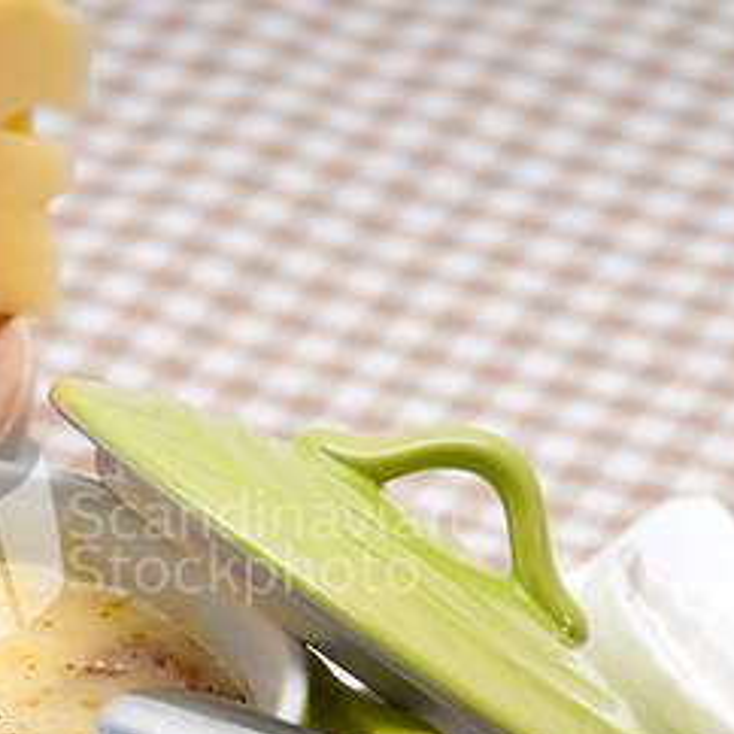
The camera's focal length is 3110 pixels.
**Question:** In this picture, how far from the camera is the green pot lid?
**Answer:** 16.8 inches

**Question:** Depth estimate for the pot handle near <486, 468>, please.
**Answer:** 18.2 inches

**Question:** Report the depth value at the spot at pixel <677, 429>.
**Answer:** 26.1 inches

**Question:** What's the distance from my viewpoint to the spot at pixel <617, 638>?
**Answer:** 19.4 inches

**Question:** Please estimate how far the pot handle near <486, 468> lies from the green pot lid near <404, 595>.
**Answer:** 1.7 inches

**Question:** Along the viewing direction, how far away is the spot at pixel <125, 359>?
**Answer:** 26.8 inches

